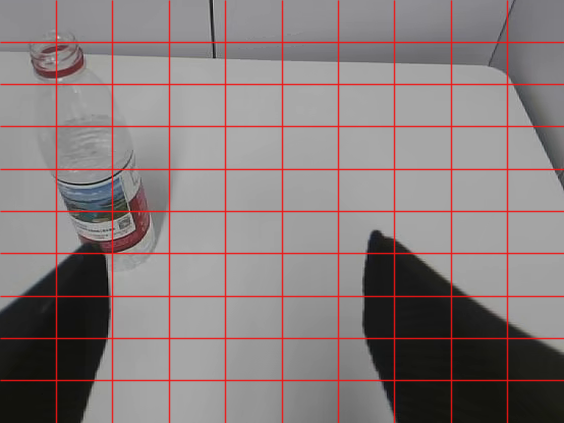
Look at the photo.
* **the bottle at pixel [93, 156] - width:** 61 mm
